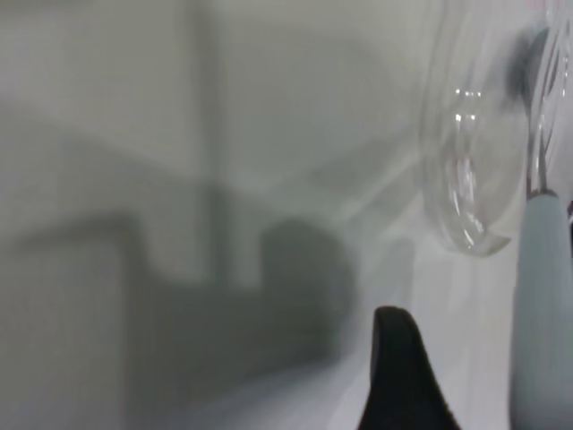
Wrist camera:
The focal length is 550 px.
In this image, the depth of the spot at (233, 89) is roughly 9.6 centimeters.
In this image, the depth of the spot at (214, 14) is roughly 9.0 centimeters.
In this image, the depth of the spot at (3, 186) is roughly 7.3 centimeters.
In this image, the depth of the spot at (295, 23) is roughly 10.4 centimeters.
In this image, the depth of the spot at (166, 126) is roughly 8.8 centimeters.
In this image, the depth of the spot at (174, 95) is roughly 8.8 centimeters.
